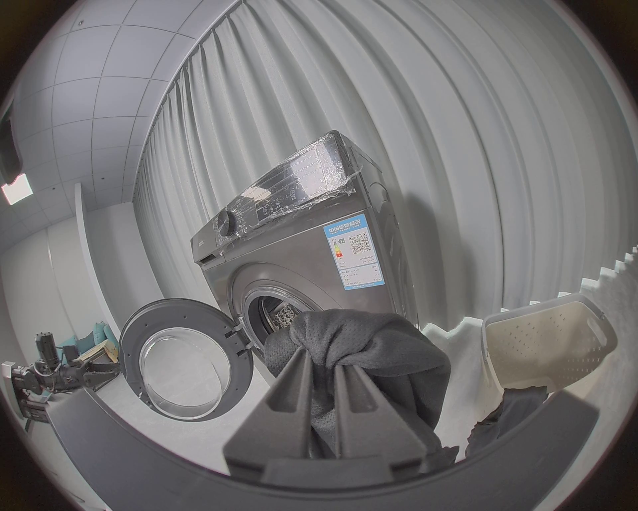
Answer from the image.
real distance the spot at pixel (330, 280) to the spot at pixel (208, 229) - 38 centimetres
less depth (the spot at pixel (430, 312) vs the spot at pixel (208, 229)) - the spot at pixel (208, 229)
viewer distance to the spot at pixel (358, 266) - 26 centimetres
distance from camera to the spot at pixel (478, 227) - 57 centimetres
